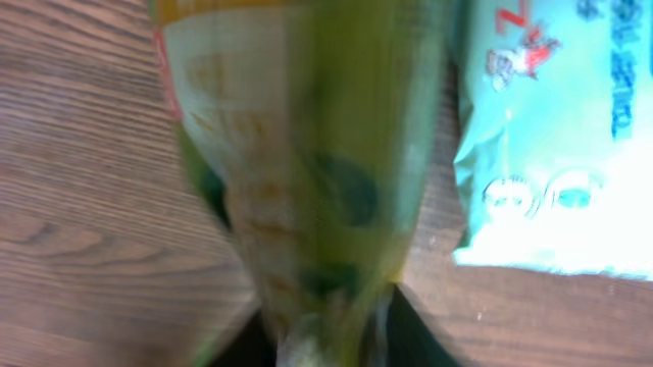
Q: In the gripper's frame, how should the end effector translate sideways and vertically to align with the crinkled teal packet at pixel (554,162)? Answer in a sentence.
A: The alignment correction needed for the crinkled teal packet at pixel (554,162) in the gripper's own frame is 5.9 cm to the right and 4.0 cm up.
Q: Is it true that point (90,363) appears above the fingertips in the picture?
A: No.
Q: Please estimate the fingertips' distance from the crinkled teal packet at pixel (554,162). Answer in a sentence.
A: The distance separating the crinkled teal packet at pixel (554,162) from the fingertips is 7.2 cm.
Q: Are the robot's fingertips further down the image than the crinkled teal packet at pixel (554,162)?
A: Yes.
